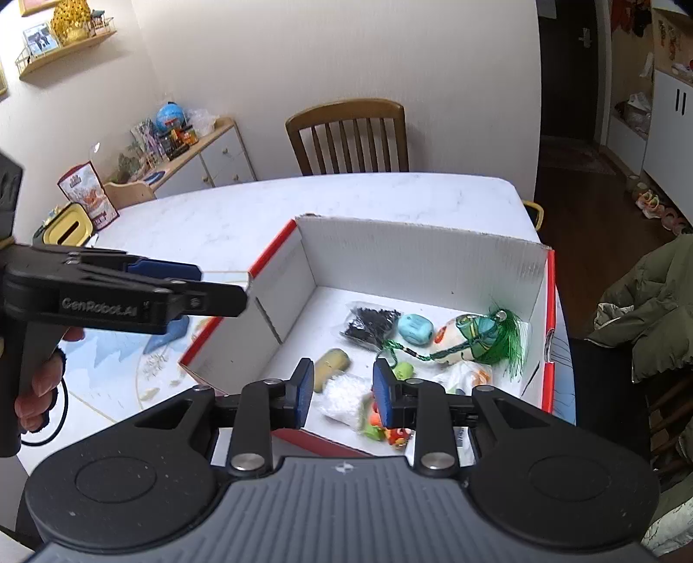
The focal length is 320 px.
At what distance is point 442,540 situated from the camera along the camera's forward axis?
0.036m

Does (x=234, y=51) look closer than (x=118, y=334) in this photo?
No

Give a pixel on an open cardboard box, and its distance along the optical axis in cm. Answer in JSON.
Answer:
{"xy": [416, 256], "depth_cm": 32.9}

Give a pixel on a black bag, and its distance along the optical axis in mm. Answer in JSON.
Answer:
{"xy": [368, 323], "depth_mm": 348}

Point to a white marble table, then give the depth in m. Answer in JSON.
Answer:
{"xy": [269, 204], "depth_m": 0.633}

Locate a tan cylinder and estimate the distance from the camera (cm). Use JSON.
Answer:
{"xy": [331, 364], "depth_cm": 32.4}

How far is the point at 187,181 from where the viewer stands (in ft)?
3.342

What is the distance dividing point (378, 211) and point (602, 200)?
1.972m

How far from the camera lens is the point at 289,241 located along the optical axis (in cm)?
35.8

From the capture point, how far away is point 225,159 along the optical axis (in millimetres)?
1225

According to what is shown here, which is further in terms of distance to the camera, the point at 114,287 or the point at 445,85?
the point at 445,85

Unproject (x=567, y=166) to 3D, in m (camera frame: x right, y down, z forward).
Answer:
(1.674, -0.921, 1.878)

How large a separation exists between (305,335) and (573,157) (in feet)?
8.867

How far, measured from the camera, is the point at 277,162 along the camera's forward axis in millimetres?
1386

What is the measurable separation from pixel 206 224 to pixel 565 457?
2.316ft

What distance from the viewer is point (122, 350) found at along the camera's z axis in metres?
0.427

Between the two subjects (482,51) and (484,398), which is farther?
(482,51)

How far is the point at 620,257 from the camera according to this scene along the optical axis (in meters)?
1.230

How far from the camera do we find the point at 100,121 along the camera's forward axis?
34.86 inches

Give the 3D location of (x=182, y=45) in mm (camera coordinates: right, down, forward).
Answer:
(-711, -1072, 984)

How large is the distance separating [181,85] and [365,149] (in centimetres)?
92.4
